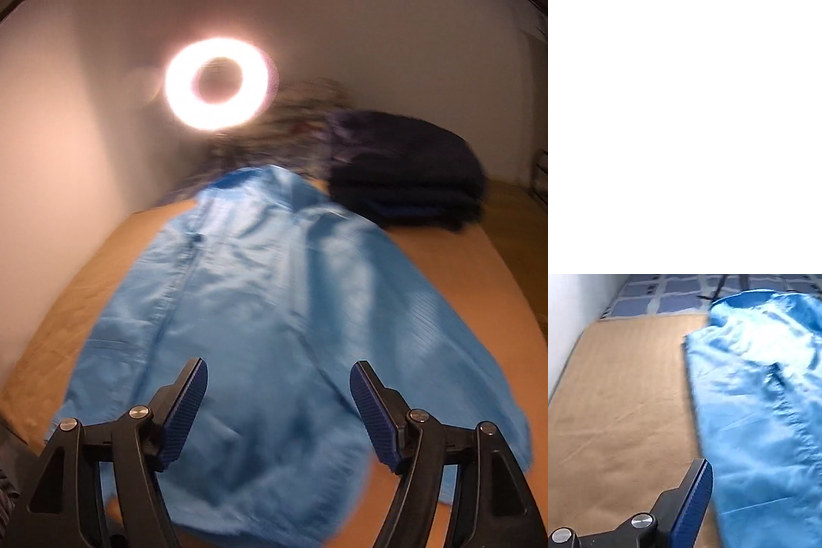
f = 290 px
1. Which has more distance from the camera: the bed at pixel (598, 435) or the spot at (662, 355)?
The spot at (662, 355).
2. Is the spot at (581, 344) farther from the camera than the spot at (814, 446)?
Yes.
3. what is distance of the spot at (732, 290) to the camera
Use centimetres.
79.1 centimeters.
